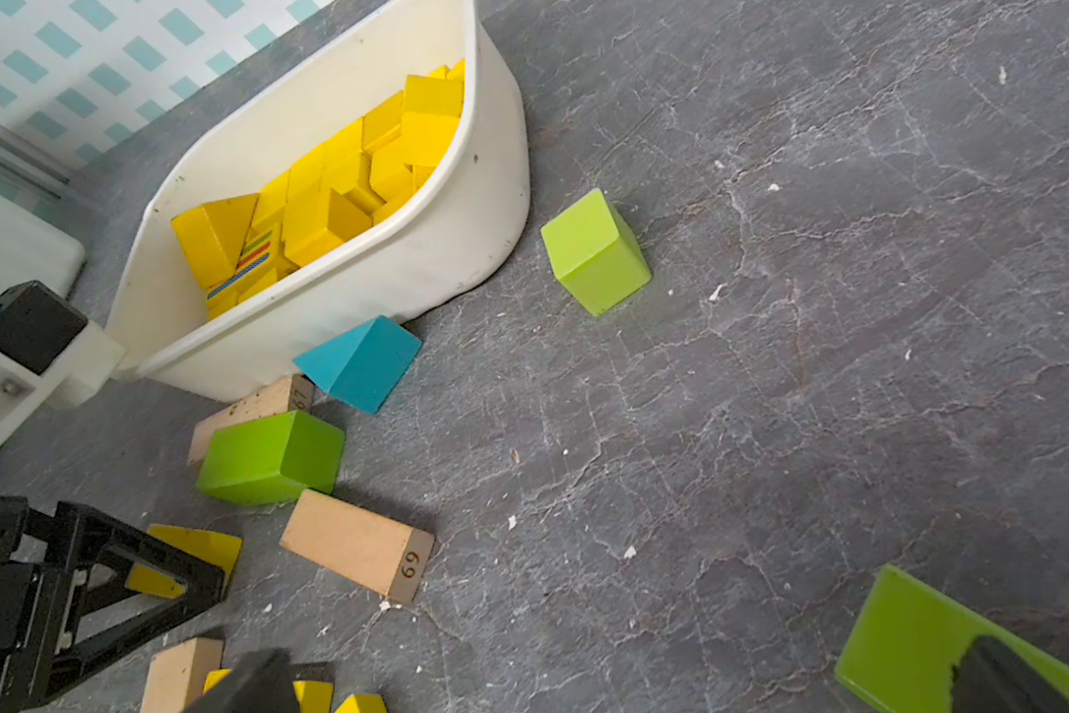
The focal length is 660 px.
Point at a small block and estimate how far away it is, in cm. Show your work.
Pixel: (273, 459)
Edge pixels: (200, 475), (343, 445)
Size in pixels = sqrt((343 - 200)^2 + (475 - 445)^2) = 146 px
True size ≈ 6.8 cm
Distance from the camera = focal length * true size / size in pixels = 660 * 6.8 / 146 = 30.7 cm
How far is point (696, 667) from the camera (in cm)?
20.1
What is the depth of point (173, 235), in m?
0.409
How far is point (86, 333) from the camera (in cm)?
29.1
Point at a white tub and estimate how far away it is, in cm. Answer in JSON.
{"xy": [444, 241], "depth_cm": 28.6}
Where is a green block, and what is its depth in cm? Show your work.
Pixel: (595, 254)
Edge pixels: (563, 212), (625, 297)
Size in pixels = sqrt((625 - 563)^2 + (297 - 212)^2) = 105 px
True size ≈ 4.1 cm
Distance from the camera = focal length * true size / size in pixels = 660 * 4.1 / 105 = 25.8 cm
